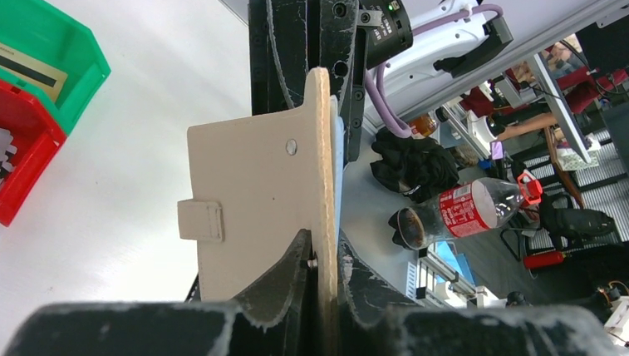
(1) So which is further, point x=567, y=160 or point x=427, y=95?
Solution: Point x=567, y=160
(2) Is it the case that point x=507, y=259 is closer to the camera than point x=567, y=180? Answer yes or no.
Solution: No
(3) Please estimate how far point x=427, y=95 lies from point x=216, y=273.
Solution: About 81.7 cm
